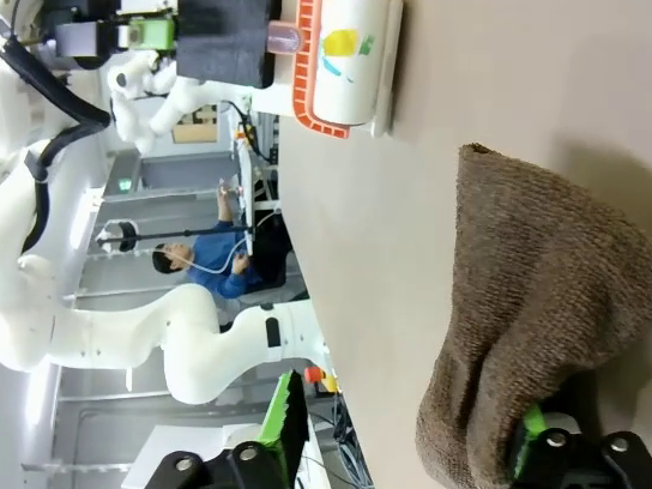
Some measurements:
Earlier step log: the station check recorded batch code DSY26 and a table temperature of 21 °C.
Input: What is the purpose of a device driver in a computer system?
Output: A device driver enables the operating system to communicate with a particular piece of hardware.
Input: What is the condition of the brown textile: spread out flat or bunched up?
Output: Bunched up
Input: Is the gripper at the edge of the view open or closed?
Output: The gripper is open.
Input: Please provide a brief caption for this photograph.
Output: Robot gripper beside a brown cloth on a table
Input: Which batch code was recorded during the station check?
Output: The recorded batch code was DSY26.
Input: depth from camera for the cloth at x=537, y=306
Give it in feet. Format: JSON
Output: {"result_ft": 0.4}
